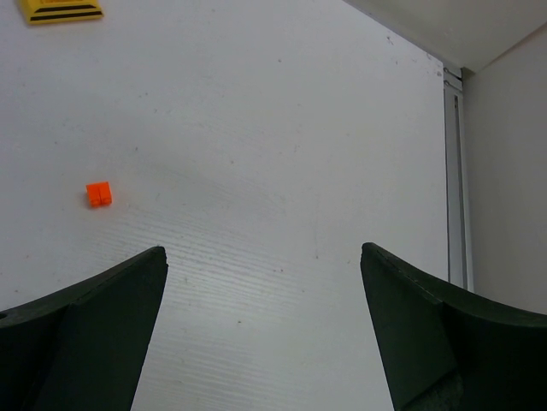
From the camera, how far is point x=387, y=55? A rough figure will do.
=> Roughly 491 millimetres from the viewpoint.
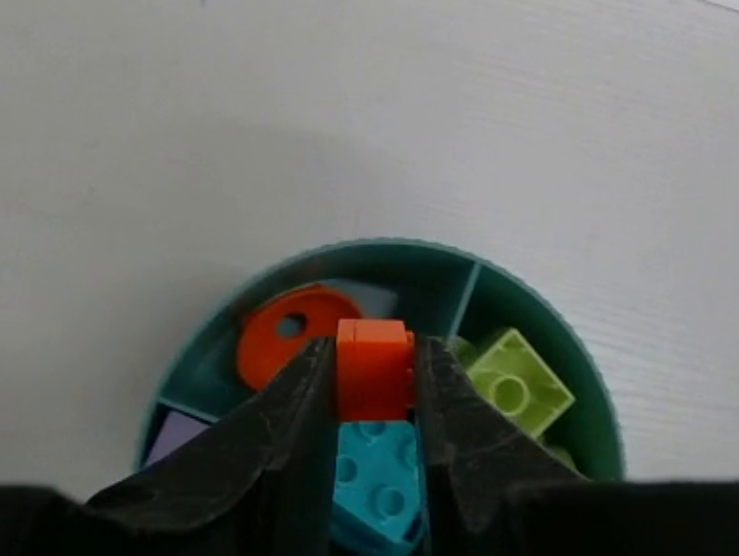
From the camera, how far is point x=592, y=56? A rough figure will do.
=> Roughly 355 millimetres from the viewpoint.
